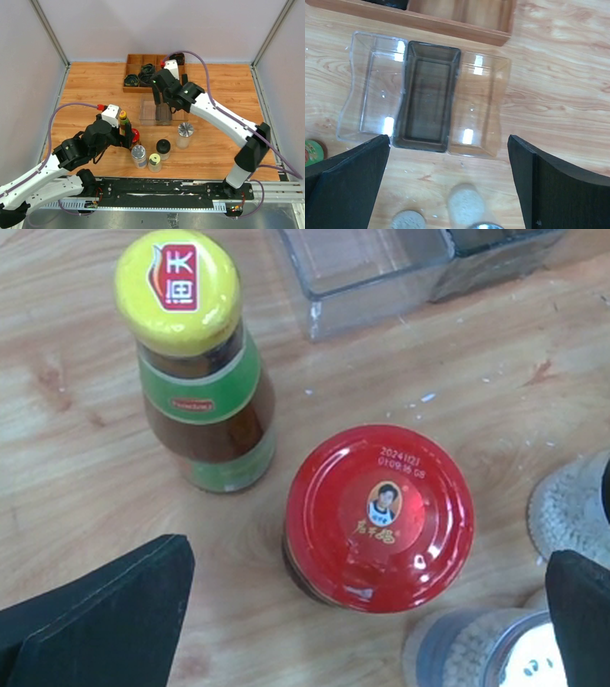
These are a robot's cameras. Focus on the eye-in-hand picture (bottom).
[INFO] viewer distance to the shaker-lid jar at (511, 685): 0.196 metres
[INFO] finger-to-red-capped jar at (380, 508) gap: 0.064 metres
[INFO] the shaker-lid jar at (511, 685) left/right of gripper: Right
